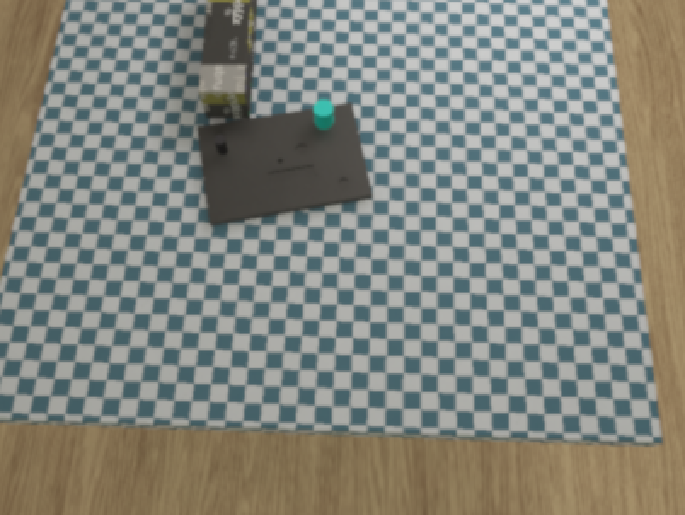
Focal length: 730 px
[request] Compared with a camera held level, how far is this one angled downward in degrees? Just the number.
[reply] 69
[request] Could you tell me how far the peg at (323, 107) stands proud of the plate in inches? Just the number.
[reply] 1.1
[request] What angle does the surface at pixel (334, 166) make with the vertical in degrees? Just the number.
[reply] 90
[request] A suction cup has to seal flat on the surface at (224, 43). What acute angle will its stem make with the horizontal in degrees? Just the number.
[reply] 90
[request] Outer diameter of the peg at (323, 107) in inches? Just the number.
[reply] 0.8
